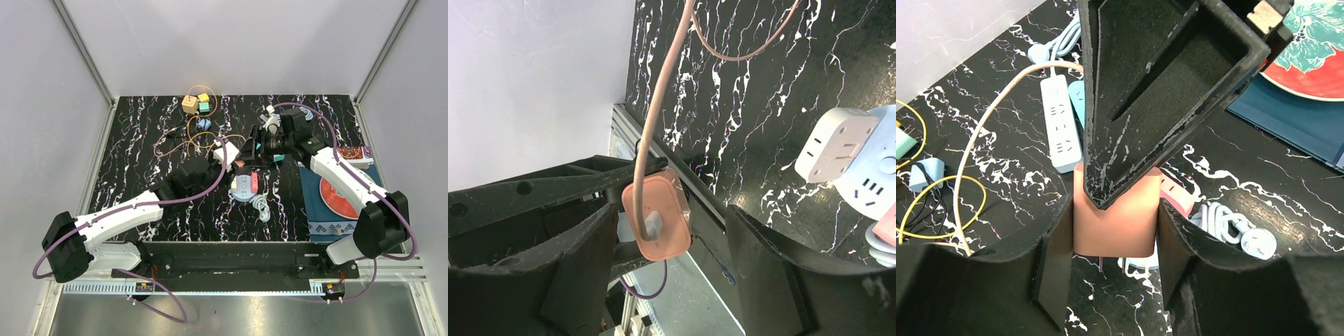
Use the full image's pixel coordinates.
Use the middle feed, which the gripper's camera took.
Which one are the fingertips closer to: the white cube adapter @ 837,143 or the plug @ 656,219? The jaws are nearer to one of the white cube adapter @ 837,143 and the plug @ 656,219, namely the plug.
